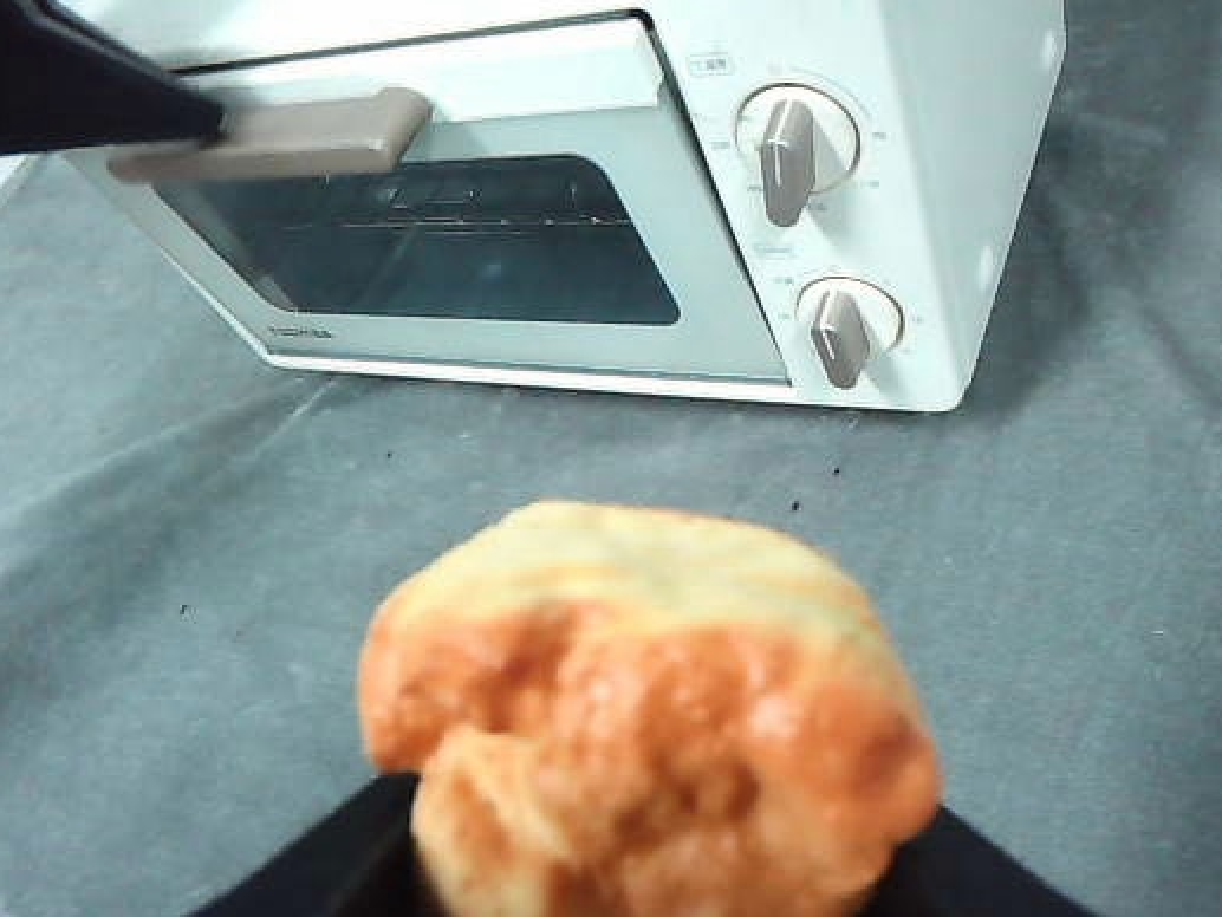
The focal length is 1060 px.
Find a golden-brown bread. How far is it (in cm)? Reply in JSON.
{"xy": [639, 655], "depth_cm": 8.3}
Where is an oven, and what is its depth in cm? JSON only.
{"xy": [923, 86], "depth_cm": 29.9}
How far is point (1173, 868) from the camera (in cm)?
30.7
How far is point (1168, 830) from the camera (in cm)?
31.3
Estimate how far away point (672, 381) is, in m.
0.444
